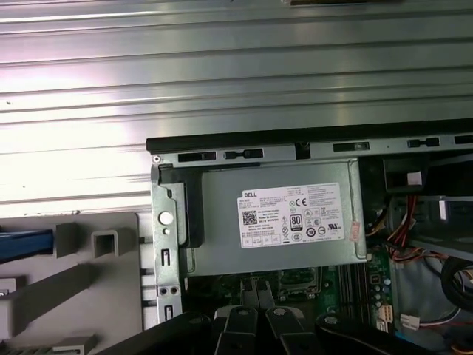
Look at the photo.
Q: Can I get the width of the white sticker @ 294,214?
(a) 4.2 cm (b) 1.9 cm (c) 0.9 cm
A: (a)
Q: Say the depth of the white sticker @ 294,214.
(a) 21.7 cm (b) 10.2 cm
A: (a)
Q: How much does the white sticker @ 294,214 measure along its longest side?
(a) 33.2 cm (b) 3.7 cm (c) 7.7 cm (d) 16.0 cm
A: (c)
